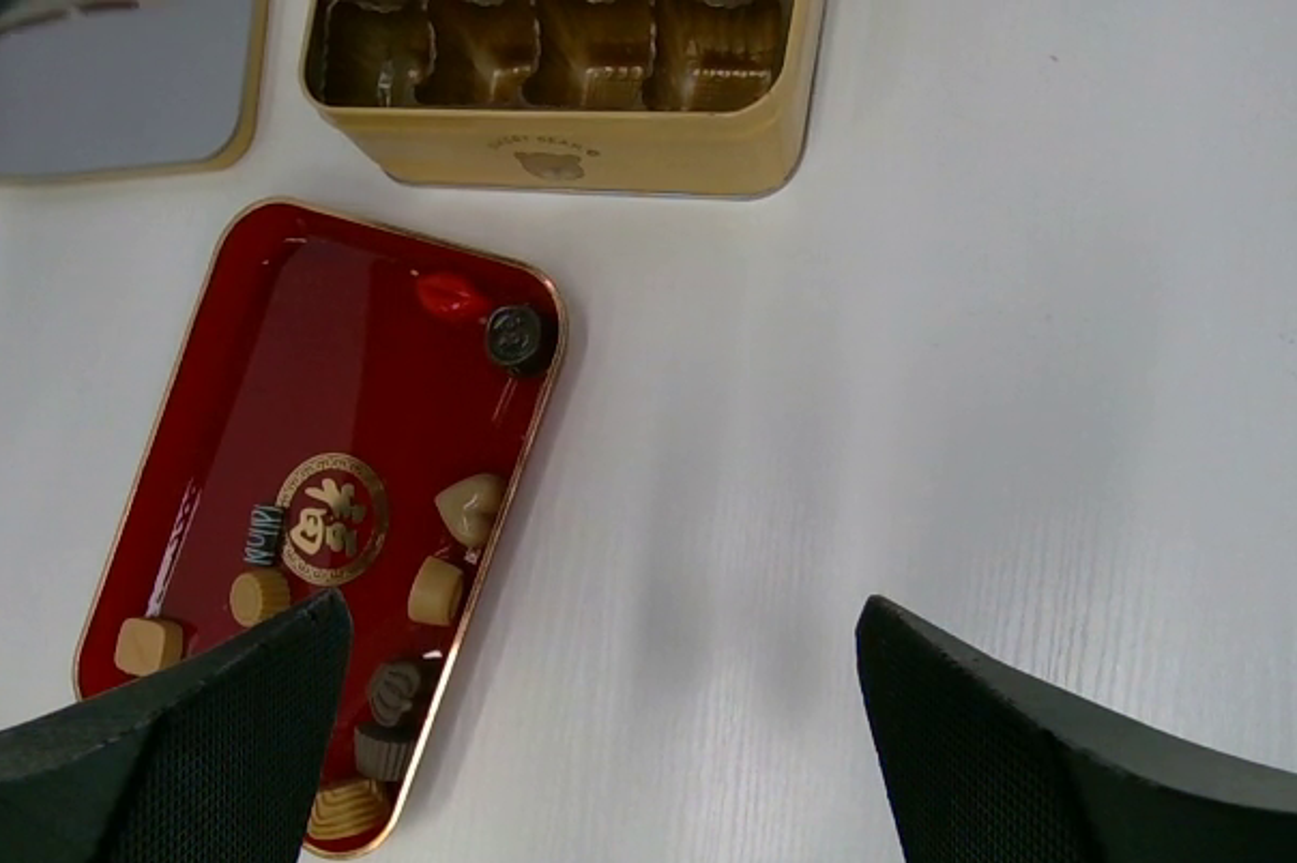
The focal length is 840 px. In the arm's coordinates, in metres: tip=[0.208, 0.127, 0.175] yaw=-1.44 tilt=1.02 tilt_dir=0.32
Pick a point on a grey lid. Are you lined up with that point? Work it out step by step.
Grey lid: pixel (97, 86)
Going straight down, the gripper lands at: (741, 614)
Gap right in the picture ~ -0.309 m
Gap up in the picture ~ 0.255 m
Picture right, in the arm's axes = (cos(yaw), sin(yaw)) = (cos(-1.44), sin(-1.44)) = (0.130, -0.991)
Picture up, in the arm's axes = (-sin(yaw), cos(yaw)) = (0.991, 0.130)
Move = gap right * picture right + gap up * picture up = -0.309 * (0.130, -0.991) + 0.255 * (0.991, 0.130) = (0.213, 0.339) m
New position = tip + move = (0.208, 0.127) + (0.213, 0.339) = (0.421, 0.466) m
Length of the move = sqrt(0.213**2 + 0.339**2) = 0.400 m
Lined up (within 0.02 m)? 0.400 >= 0.02, so no
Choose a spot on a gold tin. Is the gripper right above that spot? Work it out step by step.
Gold tin: pixel (570, 140)
Going straight down, the gripper lands at: (741, 614)
Gap right in the picture ~ -0.051 m
Gap up in the picture ~ 0.166 m
Picture right, in the arm's axes = (cos(yaw), sin(yaw)) = (cos(-1.44), sin(-1.44)) = (0.130, -0.991)
Picture up, in the arm's axes = (-sin(yaw), cos(yaw)) = (0.991, 0.130)
Move = gap right * picture right + gap up * picture up = -0.051 * (0.130, -0.991) + 0.166 * (0.991, 0.130) = (0.158, 0.072) m
New position = tip + move = (0.208, 0.127) + (0.158, 0.072) = (0.366, 0.199) m
Length of the move = sqrt(0.158**2 + 0.072**2) = 0.174 m
Lined up (within 0.02 m)? 0.174 >= 0.02, so no
